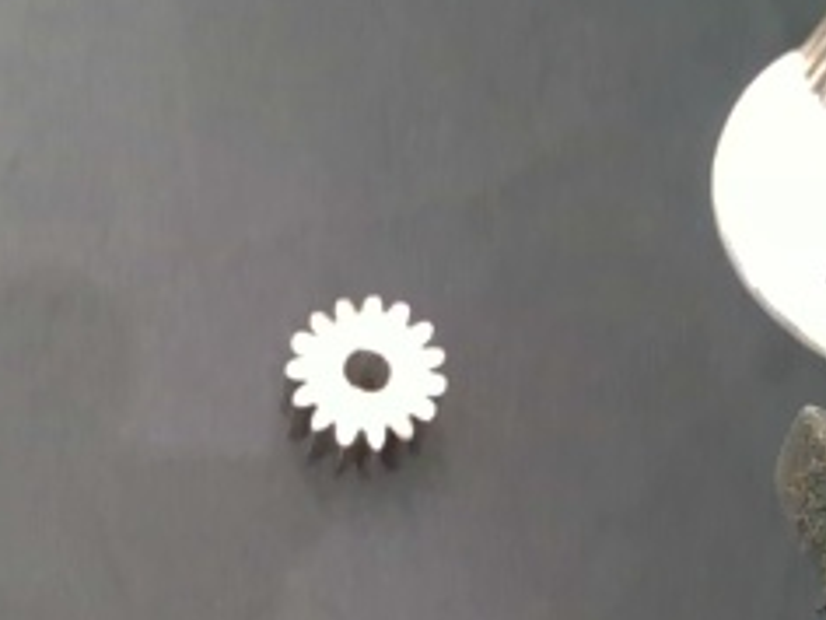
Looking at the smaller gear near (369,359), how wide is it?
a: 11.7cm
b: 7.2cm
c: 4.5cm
c
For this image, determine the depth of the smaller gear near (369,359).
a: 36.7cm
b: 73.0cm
a
